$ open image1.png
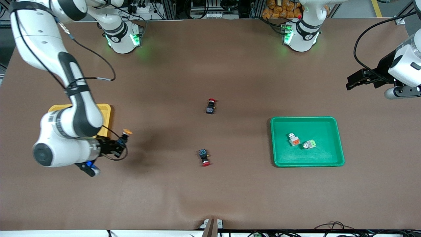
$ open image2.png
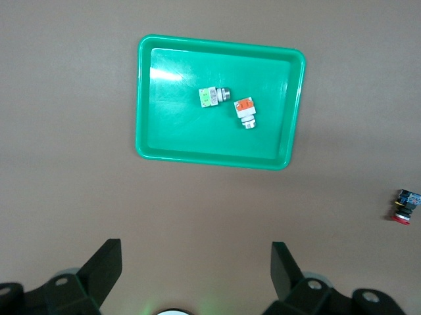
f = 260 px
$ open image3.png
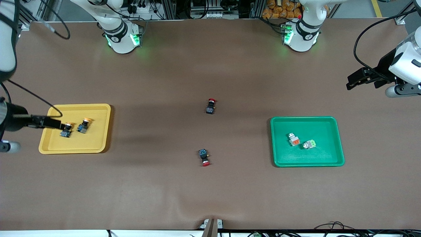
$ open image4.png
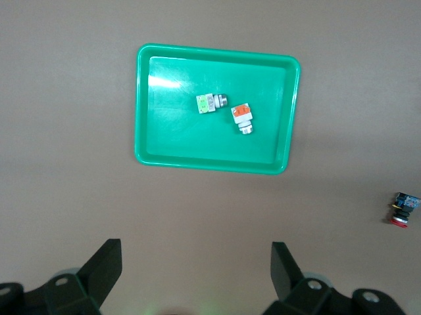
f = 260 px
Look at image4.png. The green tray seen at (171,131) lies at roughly 22.4 inches from the camera.
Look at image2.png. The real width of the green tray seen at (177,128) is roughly 13.3 inches.
